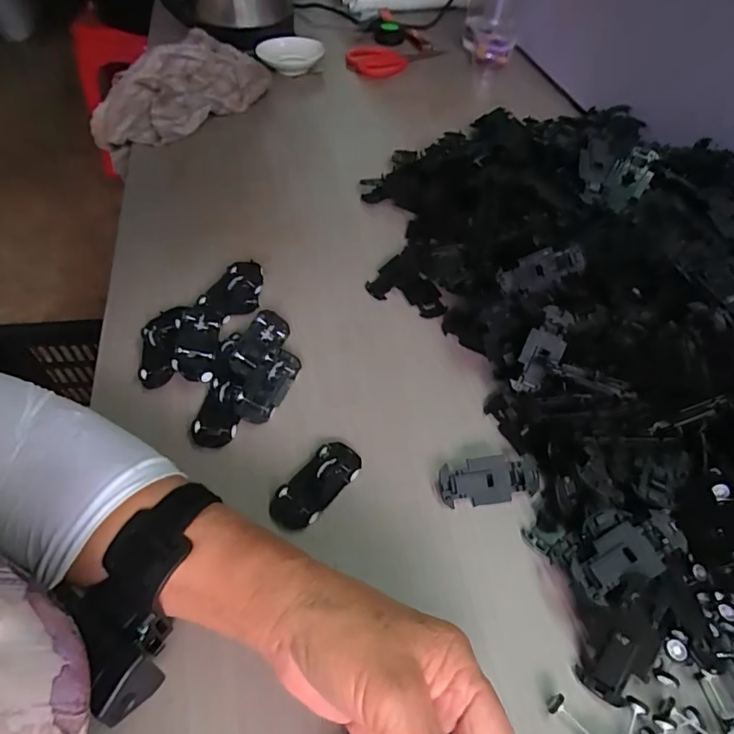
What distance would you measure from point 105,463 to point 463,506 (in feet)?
0.698

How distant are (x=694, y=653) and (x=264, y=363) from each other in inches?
12.02

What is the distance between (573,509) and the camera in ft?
1.006

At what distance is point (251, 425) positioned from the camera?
0.353 m

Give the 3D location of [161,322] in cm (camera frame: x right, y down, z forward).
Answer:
(-16.1, -3.5, 39.4)

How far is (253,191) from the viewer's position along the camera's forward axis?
2.053 ft

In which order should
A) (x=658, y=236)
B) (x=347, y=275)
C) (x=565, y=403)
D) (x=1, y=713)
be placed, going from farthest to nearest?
(x=347, y=275)
(x=658, y=236)
(x=565, y=403)
(x=1, y=713)

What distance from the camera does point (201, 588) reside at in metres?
0.239

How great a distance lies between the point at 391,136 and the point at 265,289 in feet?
0.979

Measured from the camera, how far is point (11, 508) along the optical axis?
25.5 cm

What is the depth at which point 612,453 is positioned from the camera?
11.98 inches

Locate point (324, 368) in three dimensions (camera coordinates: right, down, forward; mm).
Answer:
(-34, 1, 394)

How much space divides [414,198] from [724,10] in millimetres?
754

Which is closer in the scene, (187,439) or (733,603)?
(733,603)

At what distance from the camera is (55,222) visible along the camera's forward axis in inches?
63.33

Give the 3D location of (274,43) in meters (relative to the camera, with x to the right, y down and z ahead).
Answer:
(-0.128, -0.447, 0.694)

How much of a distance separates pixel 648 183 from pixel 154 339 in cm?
39.9

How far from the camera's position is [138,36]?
1.145 m

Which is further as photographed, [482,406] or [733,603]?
[482,406]

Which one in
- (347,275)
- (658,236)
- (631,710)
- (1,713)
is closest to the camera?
(1,713)

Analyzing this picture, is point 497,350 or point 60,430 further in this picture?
point 497,350

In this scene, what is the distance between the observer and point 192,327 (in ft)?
1.275

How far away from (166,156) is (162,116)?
47 millimetres
